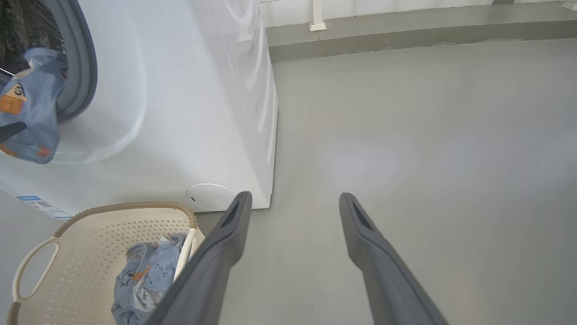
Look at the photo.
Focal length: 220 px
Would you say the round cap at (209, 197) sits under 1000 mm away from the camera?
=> Yep
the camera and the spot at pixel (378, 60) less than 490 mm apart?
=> Nope
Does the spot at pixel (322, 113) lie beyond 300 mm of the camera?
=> Yep
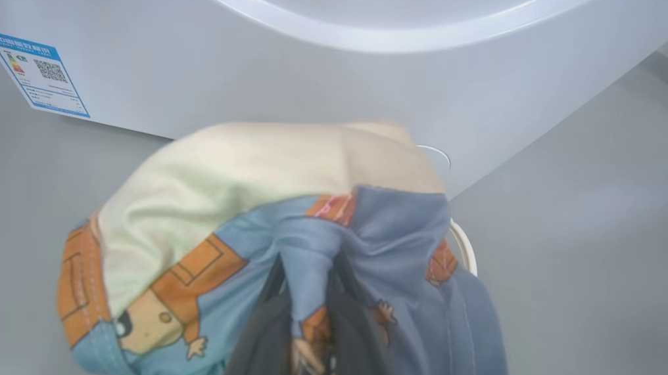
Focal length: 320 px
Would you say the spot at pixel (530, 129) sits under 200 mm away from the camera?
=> Nope
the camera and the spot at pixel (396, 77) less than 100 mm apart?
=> Nope
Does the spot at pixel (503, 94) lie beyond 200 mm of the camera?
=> Yep
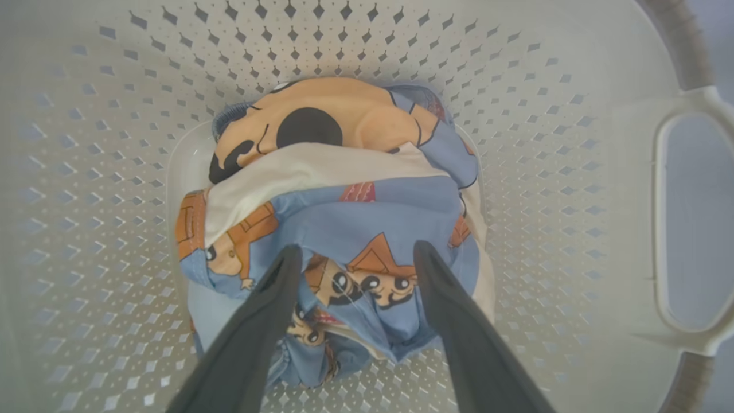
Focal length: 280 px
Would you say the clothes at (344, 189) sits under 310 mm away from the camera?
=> Yep
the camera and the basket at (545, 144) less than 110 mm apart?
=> Nope
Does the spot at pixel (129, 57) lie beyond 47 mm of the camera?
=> Yep
